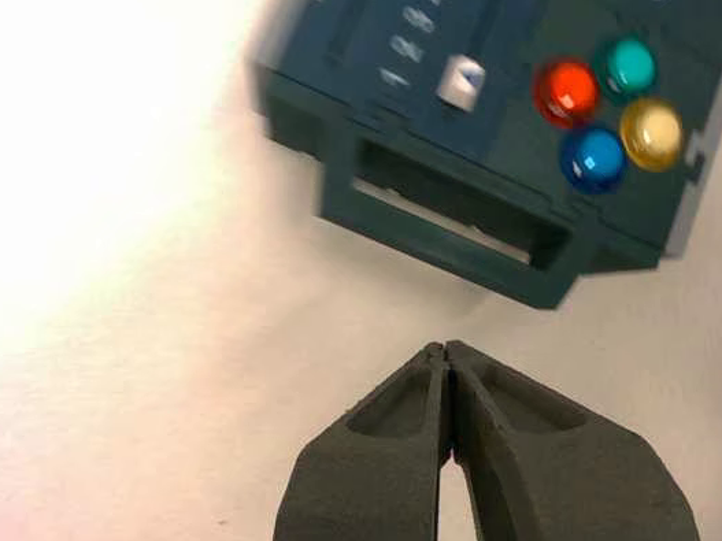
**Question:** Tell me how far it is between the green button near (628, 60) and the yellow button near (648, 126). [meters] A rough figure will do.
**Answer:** 0.03 m

